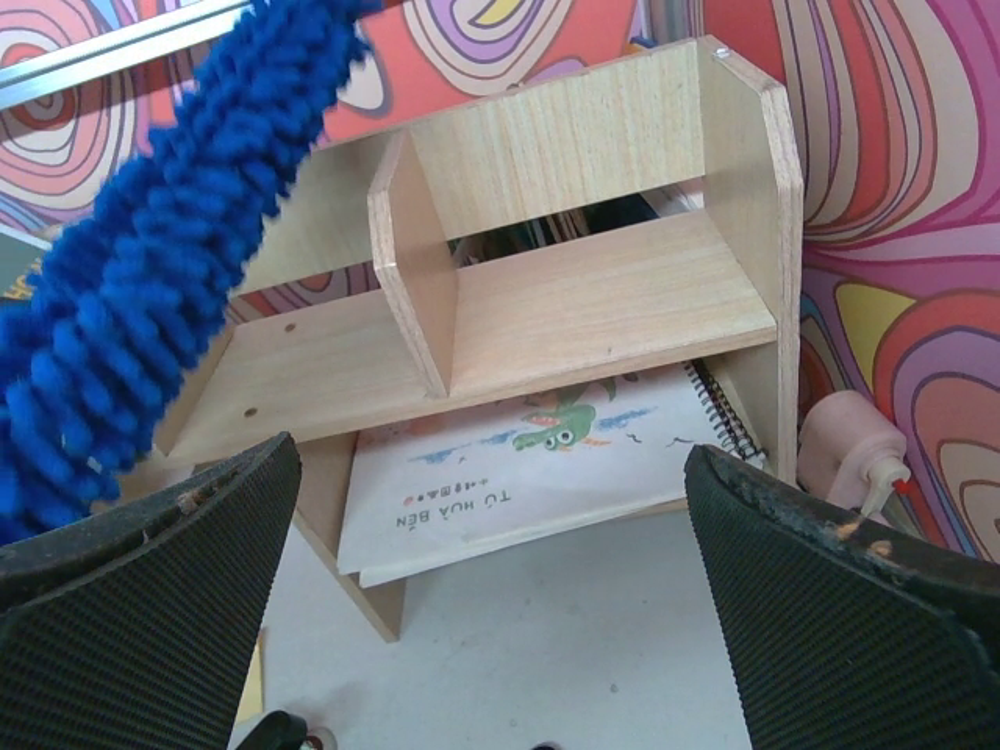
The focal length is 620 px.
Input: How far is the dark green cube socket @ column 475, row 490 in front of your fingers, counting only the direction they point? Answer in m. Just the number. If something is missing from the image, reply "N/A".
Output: N/A
